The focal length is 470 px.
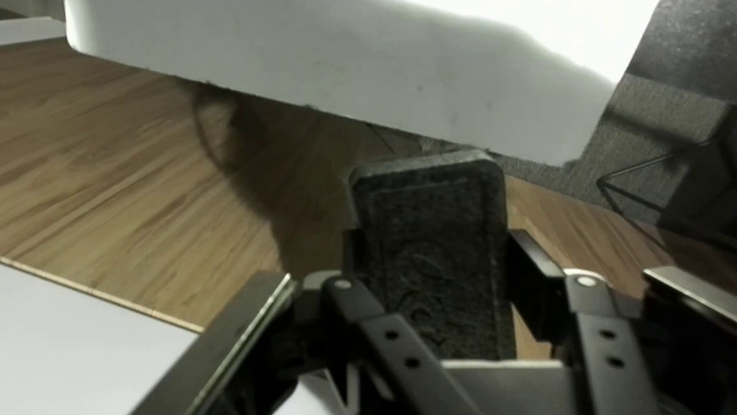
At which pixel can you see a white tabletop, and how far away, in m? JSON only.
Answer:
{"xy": [330, 56], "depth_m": 0.252}

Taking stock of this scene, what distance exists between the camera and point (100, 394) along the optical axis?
380 millimetres

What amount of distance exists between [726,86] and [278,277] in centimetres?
31.4

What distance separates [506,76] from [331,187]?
2.020 feet

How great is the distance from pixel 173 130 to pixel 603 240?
0.90 metres

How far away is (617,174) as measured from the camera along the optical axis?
122.8 cm

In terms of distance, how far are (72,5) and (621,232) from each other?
45.58 inches

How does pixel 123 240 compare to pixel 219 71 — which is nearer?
pixel 219 71

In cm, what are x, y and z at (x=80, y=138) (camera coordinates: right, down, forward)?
(-43.6, -10.4, 70.5)

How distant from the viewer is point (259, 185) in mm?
760

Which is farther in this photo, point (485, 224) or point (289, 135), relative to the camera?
point (289, 135)

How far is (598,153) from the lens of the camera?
1.22 meters

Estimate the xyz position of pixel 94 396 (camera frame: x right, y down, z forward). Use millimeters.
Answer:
(-222, 153, 376)

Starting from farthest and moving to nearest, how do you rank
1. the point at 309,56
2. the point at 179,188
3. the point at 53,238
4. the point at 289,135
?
the point at 289,135 > the point at 179,188 > the point at 53,238 > the point at 309,56

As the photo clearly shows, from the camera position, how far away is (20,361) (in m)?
0.38

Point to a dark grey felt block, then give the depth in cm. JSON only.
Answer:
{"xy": [429, 204], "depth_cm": 16.1}

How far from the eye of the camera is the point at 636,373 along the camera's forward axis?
8.7cm

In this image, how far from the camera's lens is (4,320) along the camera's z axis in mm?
405

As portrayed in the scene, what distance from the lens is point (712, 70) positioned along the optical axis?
0.964 ft
